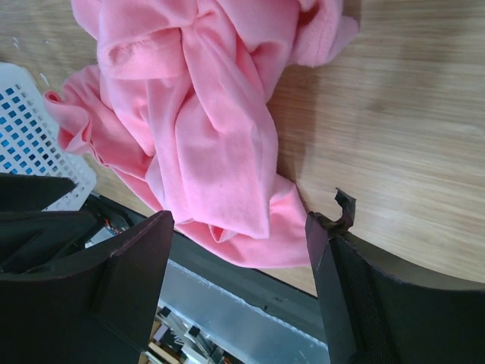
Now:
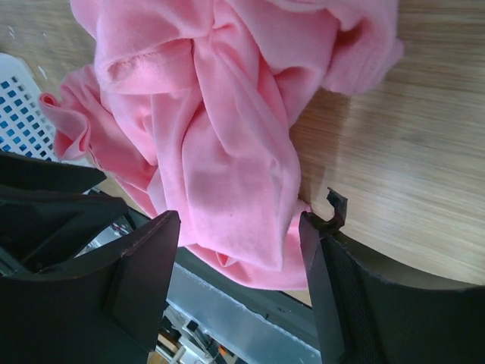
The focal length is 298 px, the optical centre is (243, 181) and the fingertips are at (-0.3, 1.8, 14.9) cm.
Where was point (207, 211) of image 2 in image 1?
[199, 184]
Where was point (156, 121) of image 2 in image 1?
[151, 106]
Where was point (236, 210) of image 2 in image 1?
[225, 180]
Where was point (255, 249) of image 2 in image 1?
[244, 218]
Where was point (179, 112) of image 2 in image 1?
[171, 97]
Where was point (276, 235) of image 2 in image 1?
[260, 199]
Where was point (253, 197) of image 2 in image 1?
[239, 168]
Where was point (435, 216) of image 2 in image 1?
[404, 180]
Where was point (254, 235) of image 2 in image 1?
[242, 204]
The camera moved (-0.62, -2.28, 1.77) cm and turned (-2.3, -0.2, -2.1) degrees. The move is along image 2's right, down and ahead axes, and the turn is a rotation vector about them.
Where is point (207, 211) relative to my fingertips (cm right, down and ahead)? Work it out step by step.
In image 1: (199, 184)
Lens distortion: small
Without the rotation = (199, 184) rotated by (2.3, 0.2, 2.1) degrees = (200, 170)
Parallax in y = 170 - 211 = -41 px
Pixels from centre = 170 - 181 = -11 px
Depth = (focal length × move down - pixels from centre × move ahead) / parallax = (298 × (-2.28) - (-11) × 1.77) / (-41) = (-679.44 - (-19.47)) / (-41) = -659.97 / (-41) = 16.1 cm
Right of the camera = (x - centre x) × depth / focal length = (207 - 243) × 16.1 / 298 = -1.9 cm
Down from the camera = (y - centre y) × depth / focal length = (211 - 181) × 16.1 / 298 = 1.6 cm
Offset = (right, down, depth) - fingertips = (-1.9, 1.6, 16.1) - (-0.3, 1.8, 14.9) = (-1.6, -0.2, 1.2) cm
Would the fingertips close on that exact spot? maybe
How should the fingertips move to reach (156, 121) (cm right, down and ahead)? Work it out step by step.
In image 1: (151, 106)
Lens distortion: small
Without the rotation = (151, 106) rotated by (2.3, 0.2, 2.1) degrees = (154, 90)
Parallax in y = 90 - 121 = -31 px
Pixels from centre = 90 - 181 = -91 px
Depth = (focal length × move down - pixels from centre × move ahead) / parallax = (298 × (-2.28) - (-91) × 1.77) / (-31) = (-679.44 - (-161.07)) / (-31) = -518.37 / (-31) = 16.7 cm
Right of the camera = (x - centre x) × depth / focal length = (156 - 243) × 16.7 / 298 = -4.9 cm
Down from the camera = (y - centre y) × depth / focal length = (121 - 181) × 16.7 / 298 = -3.4 cm
Offset = (right, down, depth) - fingertips = (-4.9, -3.4, 16.7) - (-0.3, 1.8, 14.9) = (-4.6, -5.2, 1.8) cm
Would the fingertips close on that exact spot? no
